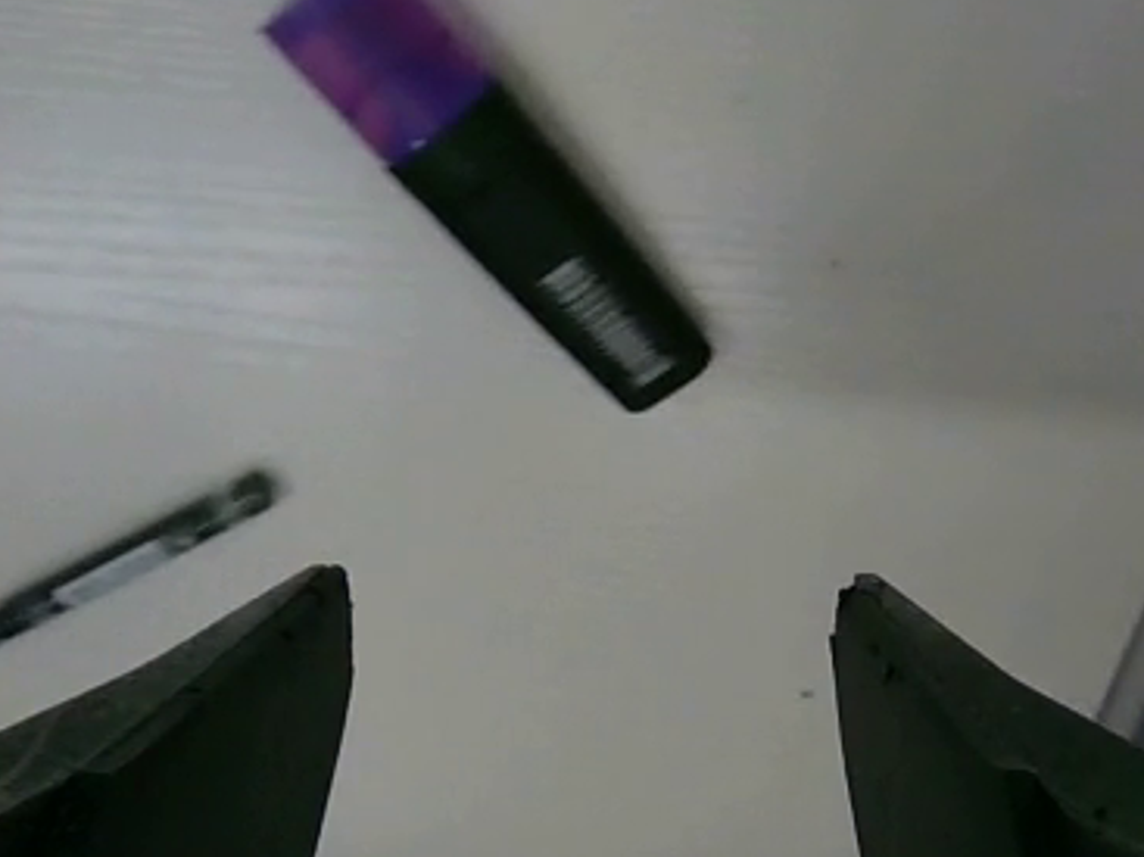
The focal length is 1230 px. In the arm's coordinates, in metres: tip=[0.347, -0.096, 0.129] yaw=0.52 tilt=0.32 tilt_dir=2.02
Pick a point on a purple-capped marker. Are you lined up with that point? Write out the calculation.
Purple-capped marker: pixel (503, 232)
Going straight down, the gripper lands at: (597, 260)
Error right in the picture ~ -0.018 m
Error up in the picture ~ 0.007 m
Picture right, in the arm's axes = (cos(yaw), sin(yaw)) = (cos(0.52), sin(0.52)) = (0.868, 0.497)
Picture up, in the arm's axes = (-sin(yaw), cos(yaw)) = (-0.497, 0.868)
Move = error right * picture right + error up * picture up = -0.018 * (0.868, 0.497) + 0.007 * (-0.497, 0.868) = (-0.019, -0.003) m
Target = tip + move = (0.347, -0.096) + (-0.019, -0.003) = (0.328, -0.099) m
Length of the move = sqrt((-0.019)**2 + (-0.003)**2) = 0.019 m
Lined up (within 0.02 m)? 0.019 < 0.02, so yes
